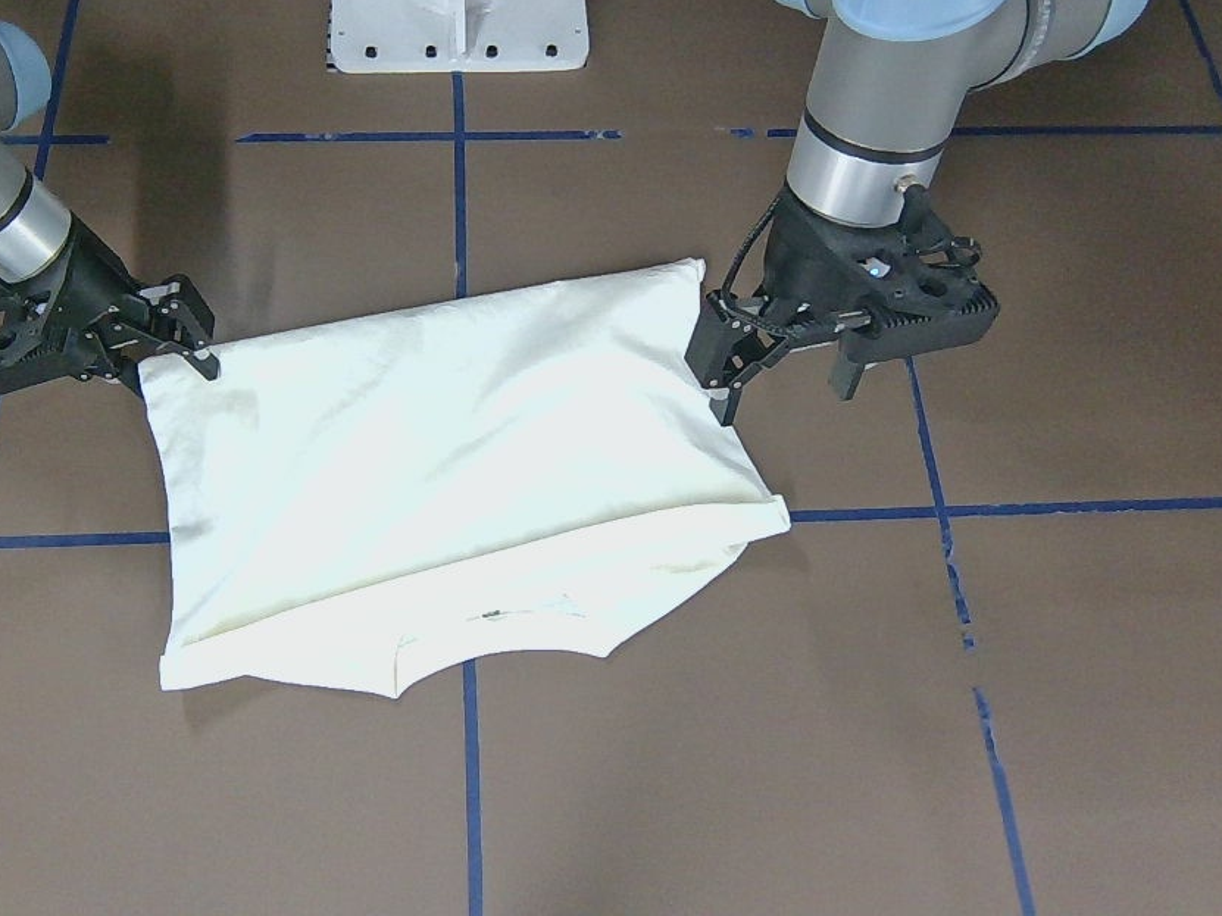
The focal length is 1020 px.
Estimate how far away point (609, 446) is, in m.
0.857
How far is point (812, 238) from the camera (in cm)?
55.1
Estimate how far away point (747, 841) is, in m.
0.747
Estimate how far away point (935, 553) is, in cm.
84.4
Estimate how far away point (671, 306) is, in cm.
89.1
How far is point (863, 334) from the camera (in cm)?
51.3
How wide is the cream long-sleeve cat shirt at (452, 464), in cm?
28.7
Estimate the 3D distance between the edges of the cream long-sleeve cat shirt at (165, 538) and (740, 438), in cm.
47.9
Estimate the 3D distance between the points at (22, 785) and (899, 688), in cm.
66.0
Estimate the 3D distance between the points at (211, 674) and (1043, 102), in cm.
97.4
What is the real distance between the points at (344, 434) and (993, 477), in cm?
55.6
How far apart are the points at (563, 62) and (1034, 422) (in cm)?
56.2
